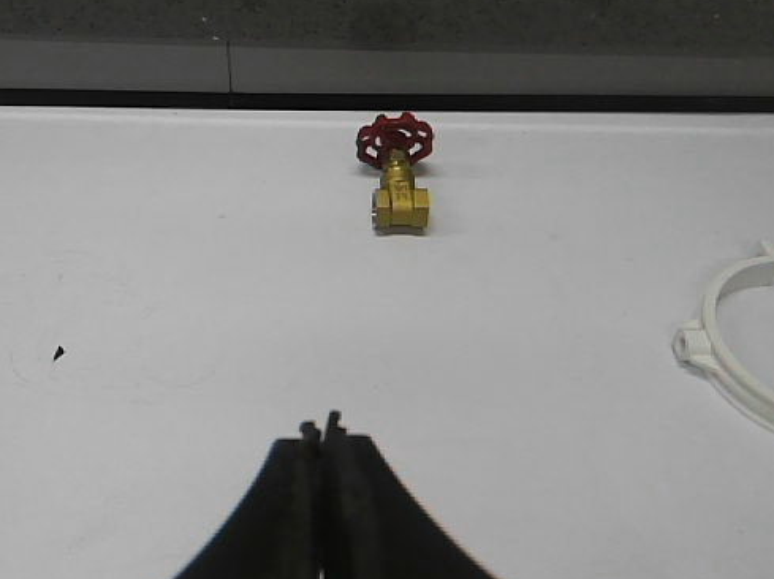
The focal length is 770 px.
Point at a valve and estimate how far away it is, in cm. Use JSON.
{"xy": [391, 146], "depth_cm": 50.3}
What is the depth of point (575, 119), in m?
0.573
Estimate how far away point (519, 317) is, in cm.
44.7
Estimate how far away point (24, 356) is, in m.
0.419
